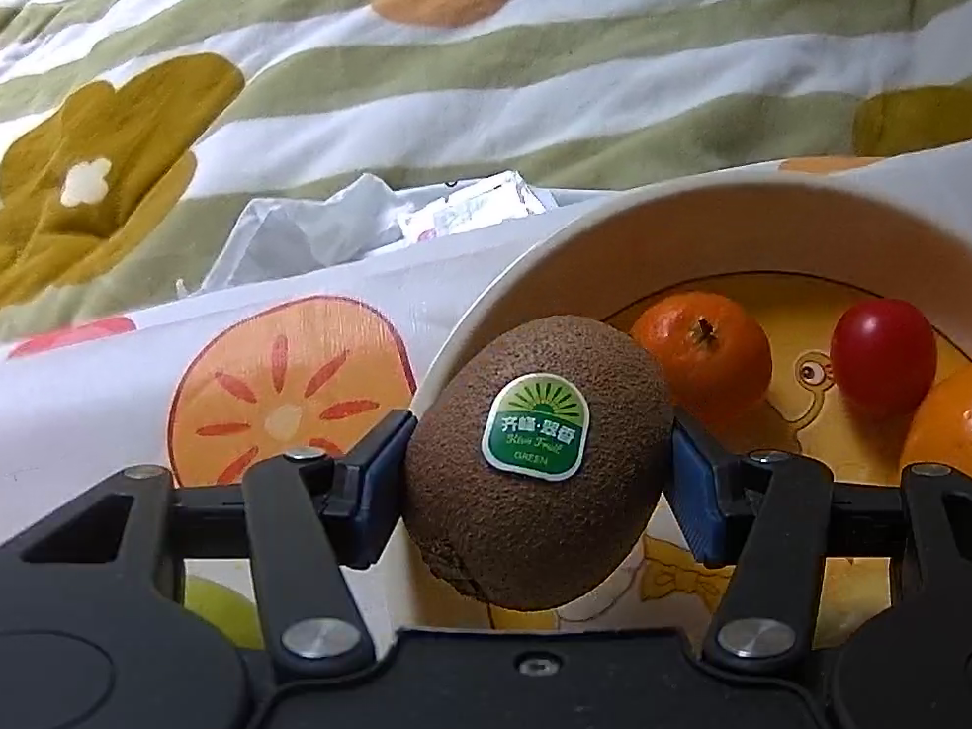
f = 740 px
> Rotating the picture 90 degrees counterclockwise, which would sit farther right, the red tomato at 884,342 or the kiwi?
the kiwi
> Sliding the bowl at 796,248 straight sideways out of the frame, which way is the longer trip, left or right?
left
> Working left-to-right across the frame, which of the kiwi and the red tomato at 884,342 gets handled last, the kiwi or the red tomato at 884,342?
the red tomato
> If the column index for the kiwi were accidentally copied from the red tomato at 884,342, would it be too large or too small, with columns numbered left to right?
too large
> Which has less clearance from the photo's top edge, the red tomato at 884,342 or the kiwi?
the red tomato
